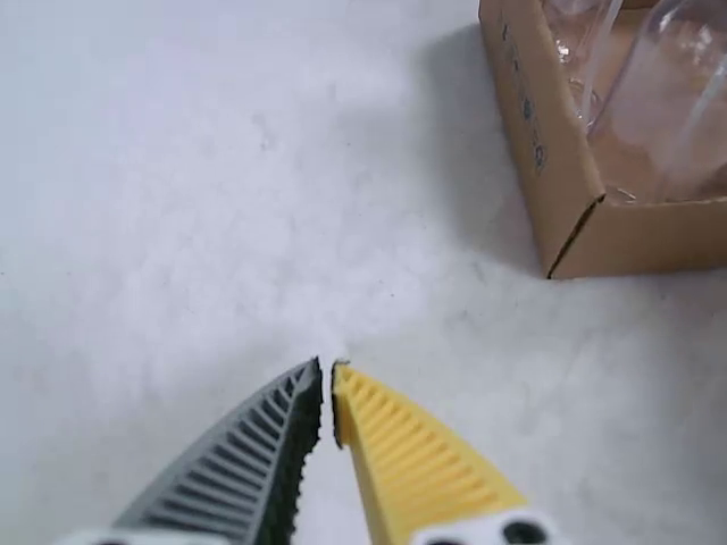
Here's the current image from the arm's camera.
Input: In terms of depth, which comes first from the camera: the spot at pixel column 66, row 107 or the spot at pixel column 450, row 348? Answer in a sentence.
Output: The spot at pixel column 450, row 348 is nearer the lens.
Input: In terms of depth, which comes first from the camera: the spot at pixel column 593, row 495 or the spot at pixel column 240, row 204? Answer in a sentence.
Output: The spot at pixel column 593, row 495 is nearer the lens.
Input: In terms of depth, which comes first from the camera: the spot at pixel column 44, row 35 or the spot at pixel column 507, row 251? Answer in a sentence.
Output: The spot at pixel column 507, row 251 is nearer the lens.
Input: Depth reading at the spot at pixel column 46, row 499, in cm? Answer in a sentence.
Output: Its depth is about 15.8 centimetres.
